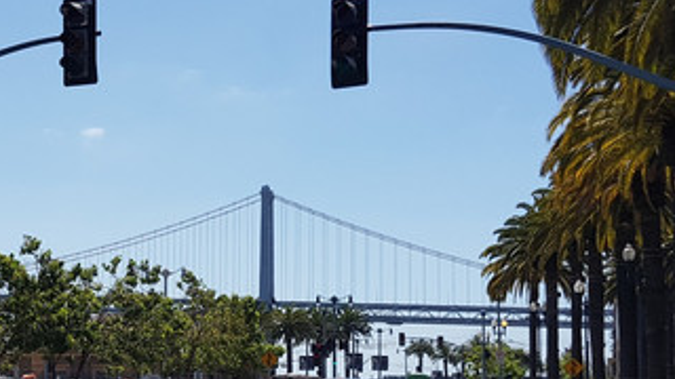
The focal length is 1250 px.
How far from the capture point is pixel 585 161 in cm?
3723

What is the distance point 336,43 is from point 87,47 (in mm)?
3790

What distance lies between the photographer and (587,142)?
35429 mm

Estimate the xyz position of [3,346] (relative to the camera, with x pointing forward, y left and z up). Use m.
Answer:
(62.72, 17.27, -8.08)

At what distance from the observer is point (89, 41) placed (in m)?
18.5

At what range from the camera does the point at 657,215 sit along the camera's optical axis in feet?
131

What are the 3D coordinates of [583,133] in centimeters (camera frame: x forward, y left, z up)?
(3472, -648, 144)

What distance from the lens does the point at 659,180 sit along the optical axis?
3752 cm

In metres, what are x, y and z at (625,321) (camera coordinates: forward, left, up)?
(50.07, -11.10, -5.20)

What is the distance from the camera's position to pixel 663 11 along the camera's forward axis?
21706mm

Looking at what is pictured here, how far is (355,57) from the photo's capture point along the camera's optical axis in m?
17.6

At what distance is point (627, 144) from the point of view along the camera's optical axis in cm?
3245

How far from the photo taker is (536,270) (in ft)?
210
